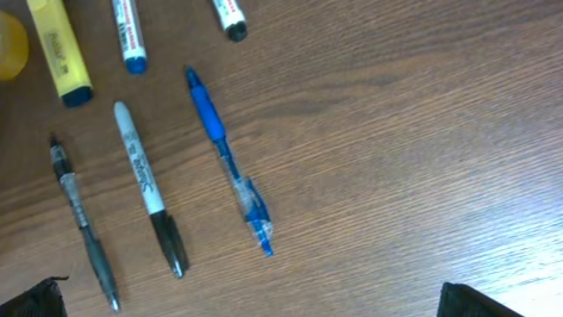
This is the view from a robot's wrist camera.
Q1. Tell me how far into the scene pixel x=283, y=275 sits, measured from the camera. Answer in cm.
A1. approximately 27.4 centimetres

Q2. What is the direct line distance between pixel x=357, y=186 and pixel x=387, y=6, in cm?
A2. approximately 12.2 centimetres

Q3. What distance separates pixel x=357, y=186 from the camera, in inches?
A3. approximately 10.5 inches

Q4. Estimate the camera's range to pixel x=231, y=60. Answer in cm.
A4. approximately 27.6 centimetres

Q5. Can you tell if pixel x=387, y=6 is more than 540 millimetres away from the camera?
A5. no

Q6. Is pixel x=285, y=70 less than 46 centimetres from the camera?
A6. yes

